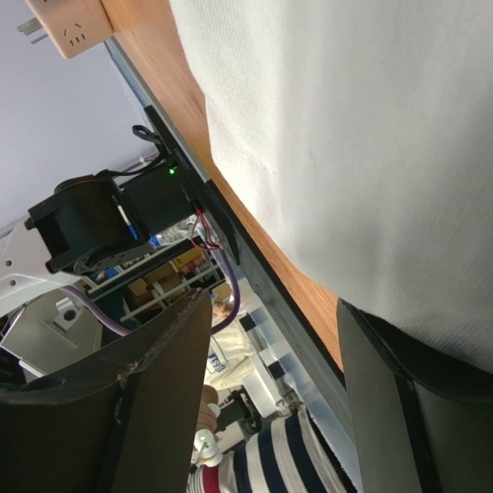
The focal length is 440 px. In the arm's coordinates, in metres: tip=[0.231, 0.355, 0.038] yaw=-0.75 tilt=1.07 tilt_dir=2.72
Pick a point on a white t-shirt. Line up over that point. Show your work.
White t-shirt: pixel (479, 154)
Going straight down, the gripper lands at: (332, 261)
Error right in the picture ≈ 0.021 m
Error up in the picture ≈ 0.091 m
Picture right, in the arm's axes = (cos(yaw), sin(yaw)) = (cos(-0.75), sin(-0.75)) = (0.732, -0.682)
Picture up, in the arm's axes = (-sin(yaw), cos(yaw)) = (0.682, 0.732)
Move = error right * picture right + error up * picture up = 0.021 * (0.732, -0.682) + 0.091 * (0.682, 0.732) = (0.077, 0.052) m
Goal = tip + move = (0.231, 0.355) + (0.077, 0.052) = (0.308, 0.407) m
Distance to move = sqrt(0.077^2 + 0.052^2) = 0.093 m
Lined up to begin with (within 0.02 m)? 0.093 >= 0.02, so no
